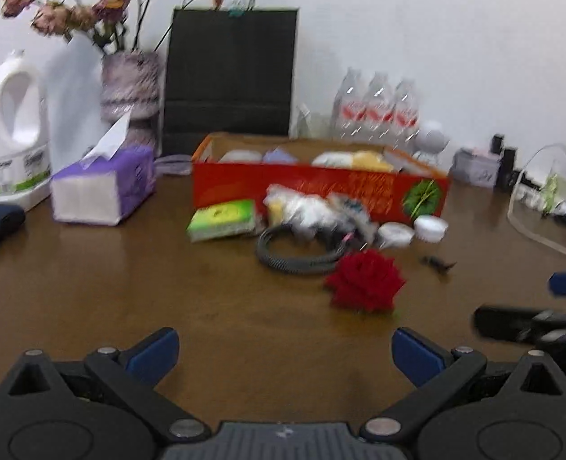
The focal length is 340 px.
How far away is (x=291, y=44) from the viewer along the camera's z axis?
0.571 metres

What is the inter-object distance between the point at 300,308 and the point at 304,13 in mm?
674

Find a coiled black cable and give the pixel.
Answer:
(297, 256)

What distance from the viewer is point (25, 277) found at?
24.6cm

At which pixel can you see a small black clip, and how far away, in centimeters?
[438, 263], 31.7 centimeters

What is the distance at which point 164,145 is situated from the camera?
2.026 feet

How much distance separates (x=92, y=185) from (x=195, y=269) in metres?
0.173

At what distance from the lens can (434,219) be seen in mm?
402

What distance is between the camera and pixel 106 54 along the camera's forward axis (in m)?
0.543

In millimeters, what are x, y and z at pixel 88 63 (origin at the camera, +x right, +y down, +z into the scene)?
(-476, -414, 647)

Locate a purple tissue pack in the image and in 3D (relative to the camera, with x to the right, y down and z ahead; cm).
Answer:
(104, 184), at (-20.1, -5.3, 33.8)

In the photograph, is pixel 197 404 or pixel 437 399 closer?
pixel 437 399

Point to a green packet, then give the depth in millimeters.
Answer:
[223,218], 333 millimeters

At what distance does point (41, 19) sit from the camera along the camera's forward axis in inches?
15.20

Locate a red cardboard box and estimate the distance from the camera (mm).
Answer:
(320, 189), 386 mm

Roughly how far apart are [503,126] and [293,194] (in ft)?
2.464

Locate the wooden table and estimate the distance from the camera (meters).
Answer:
(152,297), 0.244 meters

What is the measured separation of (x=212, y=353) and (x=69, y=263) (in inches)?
7.36

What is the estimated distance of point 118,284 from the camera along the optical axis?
0.842 ft

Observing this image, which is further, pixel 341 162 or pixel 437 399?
pixel 341 162

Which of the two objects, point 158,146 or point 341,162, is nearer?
point 341,162

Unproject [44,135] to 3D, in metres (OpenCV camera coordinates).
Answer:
(-0.368, -0.152, 0.408)

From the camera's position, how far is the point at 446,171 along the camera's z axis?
0.804m
